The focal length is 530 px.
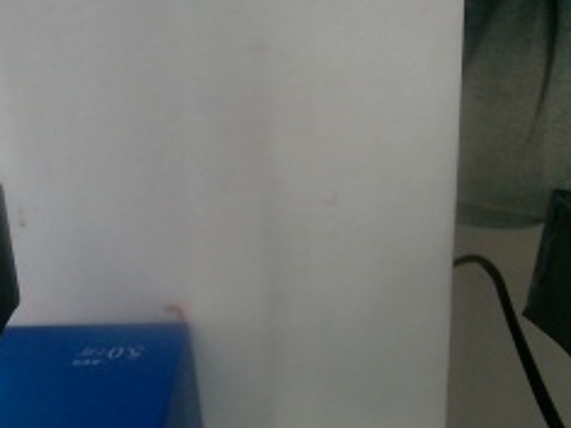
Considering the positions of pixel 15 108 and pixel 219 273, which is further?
pixel 219 273

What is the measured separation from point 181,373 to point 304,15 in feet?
0.59

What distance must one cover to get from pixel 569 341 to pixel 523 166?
322mm

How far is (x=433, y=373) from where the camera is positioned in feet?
1.00

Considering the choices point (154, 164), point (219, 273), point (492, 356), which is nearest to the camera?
point (154, 164)

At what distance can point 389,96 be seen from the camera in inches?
9.94

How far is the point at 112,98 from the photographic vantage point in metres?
0.24

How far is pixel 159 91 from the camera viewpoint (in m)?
0.24

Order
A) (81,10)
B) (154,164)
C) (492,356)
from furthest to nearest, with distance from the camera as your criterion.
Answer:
(492,356) → (154,164) → (81,10)

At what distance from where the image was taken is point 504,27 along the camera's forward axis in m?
0.38

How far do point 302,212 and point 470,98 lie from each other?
178mm

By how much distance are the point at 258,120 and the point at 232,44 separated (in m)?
0.04

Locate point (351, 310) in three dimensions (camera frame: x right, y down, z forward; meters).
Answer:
(0.034, 0.051, 0.290)

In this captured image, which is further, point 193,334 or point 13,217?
point 193,334

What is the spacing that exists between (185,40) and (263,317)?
0.15 metres

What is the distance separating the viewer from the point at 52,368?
245 mm

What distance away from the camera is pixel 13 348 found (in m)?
0.26

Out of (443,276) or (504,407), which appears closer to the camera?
(443,276)

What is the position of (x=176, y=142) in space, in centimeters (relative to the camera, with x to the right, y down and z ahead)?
(-5.4, -3.5, 25.4)

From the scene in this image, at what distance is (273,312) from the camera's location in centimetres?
28.8

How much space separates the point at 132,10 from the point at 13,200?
116 millimetres

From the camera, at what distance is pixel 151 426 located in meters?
0.21

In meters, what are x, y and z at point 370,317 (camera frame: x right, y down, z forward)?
(0.044, 0.055, 0.292)
